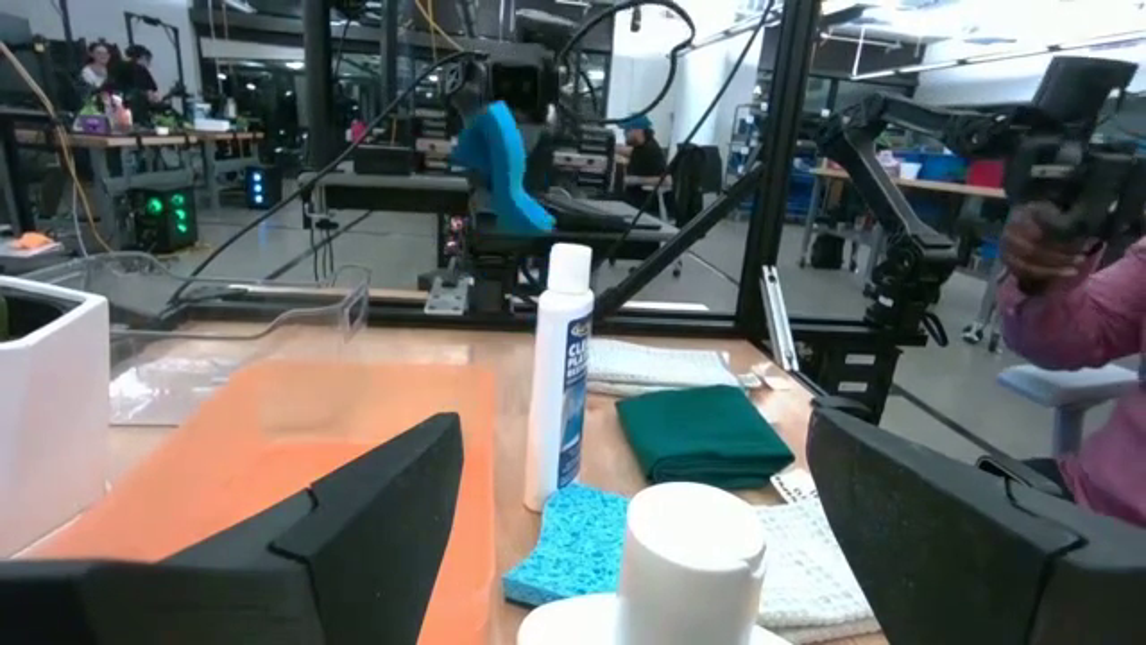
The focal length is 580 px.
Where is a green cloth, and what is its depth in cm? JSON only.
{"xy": [702, 436], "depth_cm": 46.4}
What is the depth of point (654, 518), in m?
0.110
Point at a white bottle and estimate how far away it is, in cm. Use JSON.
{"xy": [566, 298], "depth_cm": 36.6}
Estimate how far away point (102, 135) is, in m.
3.448
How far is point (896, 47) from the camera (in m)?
4.426
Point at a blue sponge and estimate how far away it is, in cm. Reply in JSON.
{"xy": [570, 567], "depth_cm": 33.5}
